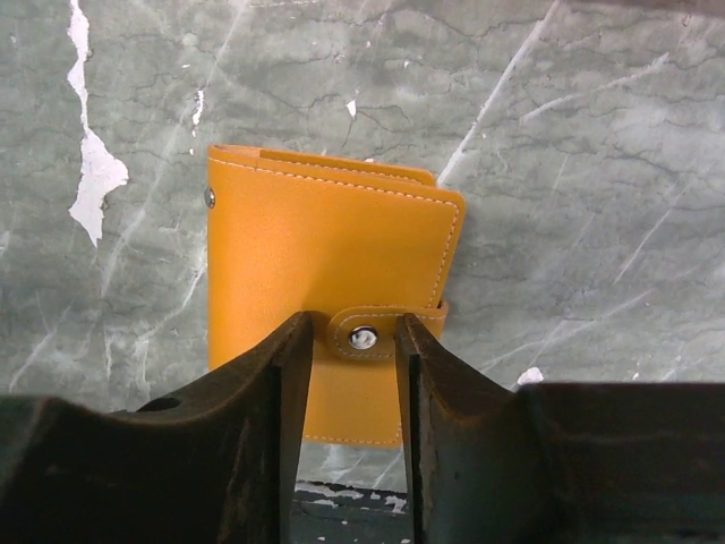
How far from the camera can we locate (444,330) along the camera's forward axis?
0.17 m

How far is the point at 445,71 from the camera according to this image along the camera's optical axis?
0.14 metres

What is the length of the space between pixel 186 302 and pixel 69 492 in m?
0.14

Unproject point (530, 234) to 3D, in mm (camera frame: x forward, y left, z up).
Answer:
(157, -56, 12)

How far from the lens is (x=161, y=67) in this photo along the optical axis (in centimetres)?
13.5

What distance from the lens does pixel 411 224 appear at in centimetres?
13.6

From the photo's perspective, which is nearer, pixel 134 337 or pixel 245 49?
pixel 245 49

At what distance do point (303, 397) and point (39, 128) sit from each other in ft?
0.40

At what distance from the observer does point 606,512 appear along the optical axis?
29 mm

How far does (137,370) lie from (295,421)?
8.9cm

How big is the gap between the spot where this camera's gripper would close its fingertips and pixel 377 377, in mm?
26

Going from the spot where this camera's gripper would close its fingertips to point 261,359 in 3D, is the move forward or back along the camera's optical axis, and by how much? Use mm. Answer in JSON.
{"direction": "back", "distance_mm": 47}

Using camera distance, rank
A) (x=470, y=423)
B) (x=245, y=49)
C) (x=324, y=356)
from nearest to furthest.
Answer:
(x=470, y=423), (x=245, y=49), (x=324, y=356)

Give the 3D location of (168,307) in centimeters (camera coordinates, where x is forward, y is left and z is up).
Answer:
(16.8, 7.7, -1.5)

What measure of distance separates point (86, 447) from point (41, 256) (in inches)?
5.97

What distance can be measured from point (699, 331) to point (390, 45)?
0.521 ft

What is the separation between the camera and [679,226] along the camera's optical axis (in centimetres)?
15.6

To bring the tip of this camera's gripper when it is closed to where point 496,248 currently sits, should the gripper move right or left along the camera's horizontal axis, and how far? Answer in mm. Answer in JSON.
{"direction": "right", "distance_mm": 48}

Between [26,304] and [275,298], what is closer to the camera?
[275,298]

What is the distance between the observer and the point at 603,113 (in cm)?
14.1

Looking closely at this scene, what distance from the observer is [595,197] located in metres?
0.15

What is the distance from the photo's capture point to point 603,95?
0.14 meters

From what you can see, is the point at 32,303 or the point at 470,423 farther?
the point at 32,303

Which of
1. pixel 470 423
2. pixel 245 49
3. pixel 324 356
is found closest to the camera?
pixel 470 423

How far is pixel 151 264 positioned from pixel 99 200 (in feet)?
0.09

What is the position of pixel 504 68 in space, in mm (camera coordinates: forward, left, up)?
(136, -41, 61)

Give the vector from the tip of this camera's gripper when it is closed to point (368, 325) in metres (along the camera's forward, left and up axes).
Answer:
(0.000, -0.002, -0.002)
